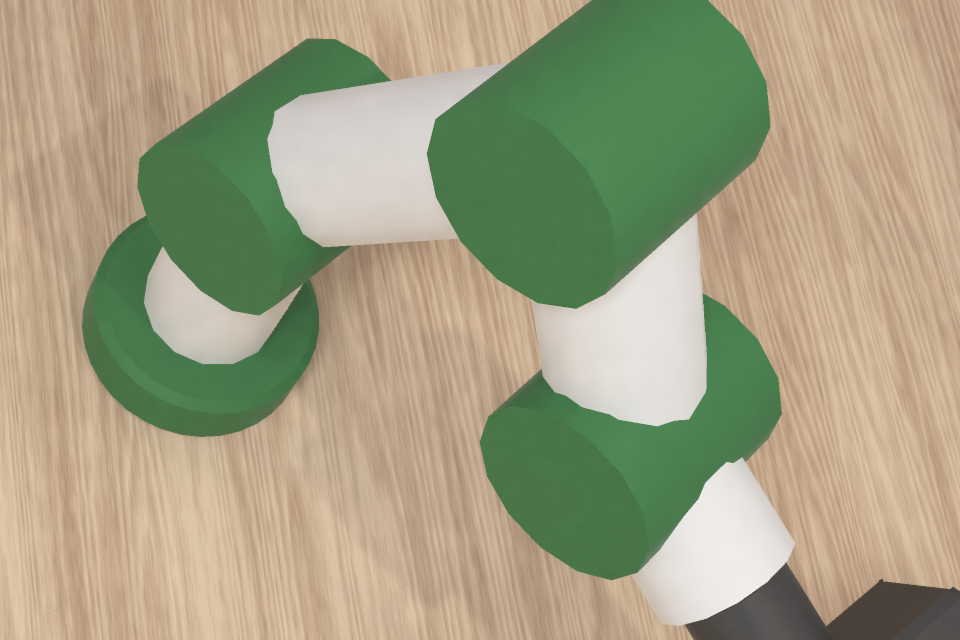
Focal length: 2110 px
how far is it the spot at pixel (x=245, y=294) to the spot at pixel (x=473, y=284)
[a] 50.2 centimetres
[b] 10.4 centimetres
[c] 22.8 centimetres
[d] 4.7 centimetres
c
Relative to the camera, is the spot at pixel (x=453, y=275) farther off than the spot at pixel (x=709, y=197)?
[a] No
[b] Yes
b
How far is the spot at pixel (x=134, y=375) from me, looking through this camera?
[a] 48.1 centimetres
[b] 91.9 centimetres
b
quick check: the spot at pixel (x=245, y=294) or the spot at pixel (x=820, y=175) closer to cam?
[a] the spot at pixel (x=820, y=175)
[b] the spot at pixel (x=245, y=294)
b
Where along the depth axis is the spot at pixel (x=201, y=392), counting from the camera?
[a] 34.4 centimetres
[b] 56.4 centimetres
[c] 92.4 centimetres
c
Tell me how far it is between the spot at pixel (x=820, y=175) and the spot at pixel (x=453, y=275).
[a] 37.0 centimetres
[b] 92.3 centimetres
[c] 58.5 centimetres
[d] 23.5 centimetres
d
